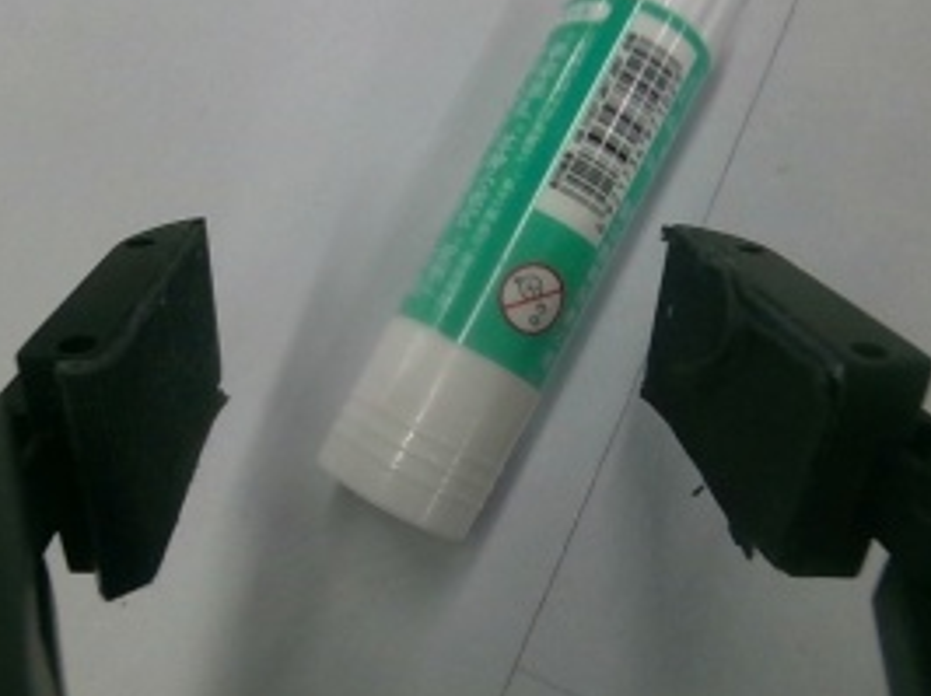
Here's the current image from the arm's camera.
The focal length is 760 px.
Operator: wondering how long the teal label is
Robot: I'd say 5.6 cm.
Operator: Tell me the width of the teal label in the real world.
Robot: That'd be about 2.3 cm.
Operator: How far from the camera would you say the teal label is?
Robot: 10.8 cm or so.
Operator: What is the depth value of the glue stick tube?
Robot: 10.7 cm or so.
